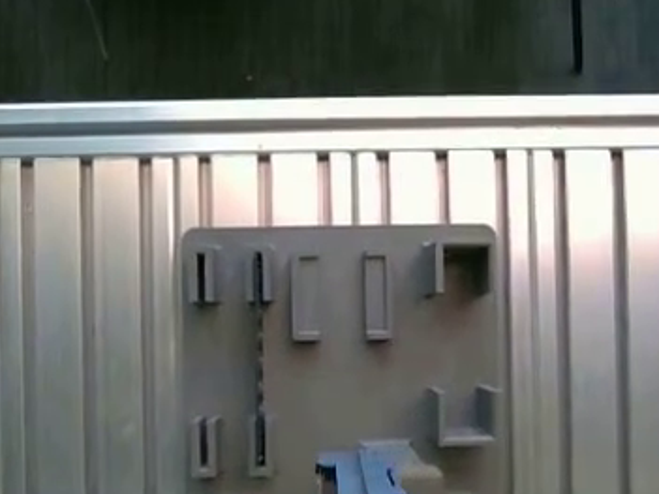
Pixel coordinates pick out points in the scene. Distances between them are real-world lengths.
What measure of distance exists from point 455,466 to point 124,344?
0.233 metres

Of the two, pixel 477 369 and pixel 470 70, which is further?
pixel 470 70

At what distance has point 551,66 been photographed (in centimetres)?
137.2

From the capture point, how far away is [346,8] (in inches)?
54.26

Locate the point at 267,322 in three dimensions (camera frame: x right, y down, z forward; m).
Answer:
(-0.040, 0.049, 0.483)

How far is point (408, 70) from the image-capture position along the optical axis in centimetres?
136.7

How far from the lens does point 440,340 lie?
1.590ft

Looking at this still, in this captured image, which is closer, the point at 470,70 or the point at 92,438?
the point at 92,438

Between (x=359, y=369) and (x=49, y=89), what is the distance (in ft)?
3.546

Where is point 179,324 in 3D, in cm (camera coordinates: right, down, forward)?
(-10.0, 5.1, 49.0)

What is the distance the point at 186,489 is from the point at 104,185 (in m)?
0.208

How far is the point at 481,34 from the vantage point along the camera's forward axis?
137.6 centimetres

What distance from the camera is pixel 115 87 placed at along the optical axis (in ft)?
4.455

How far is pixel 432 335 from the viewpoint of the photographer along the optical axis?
485 millimetres

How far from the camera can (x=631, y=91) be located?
137.2 cm

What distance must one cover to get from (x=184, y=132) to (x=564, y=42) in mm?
1054

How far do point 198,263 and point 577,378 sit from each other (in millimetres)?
262

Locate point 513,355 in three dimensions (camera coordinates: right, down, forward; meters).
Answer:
(0.123, 0.073, 0.493)

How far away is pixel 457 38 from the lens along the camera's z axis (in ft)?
4.510

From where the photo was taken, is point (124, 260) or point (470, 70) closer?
point (124, 260)

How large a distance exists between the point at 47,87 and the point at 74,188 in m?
0.954
